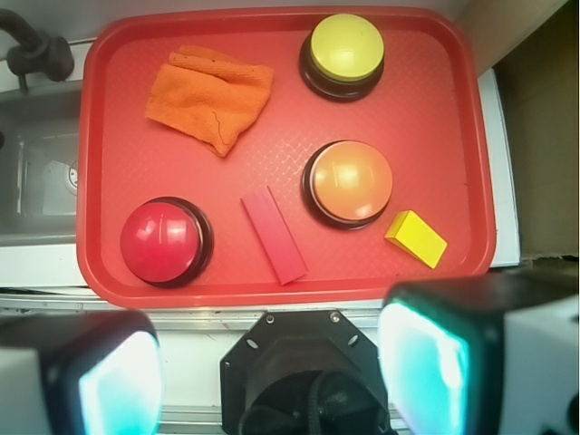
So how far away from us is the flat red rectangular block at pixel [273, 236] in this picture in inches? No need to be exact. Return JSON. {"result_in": 11}
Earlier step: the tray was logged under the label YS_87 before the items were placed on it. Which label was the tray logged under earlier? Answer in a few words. YS_87
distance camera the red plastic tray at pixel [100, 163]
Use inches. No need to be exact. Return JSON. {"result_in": 12}
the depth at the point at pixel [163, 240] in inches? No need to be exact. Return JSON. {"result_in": 10}
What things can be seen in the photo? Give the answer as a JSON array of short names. ["red tray", "orange cloth", "yellow-green button", "orange button", "red button", "pink block", "yellow block", "sink", "faucet", "gripper"]
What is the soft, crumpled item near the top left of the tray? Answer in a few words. An orange cloth
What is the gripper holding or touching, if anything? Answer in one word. Nothing
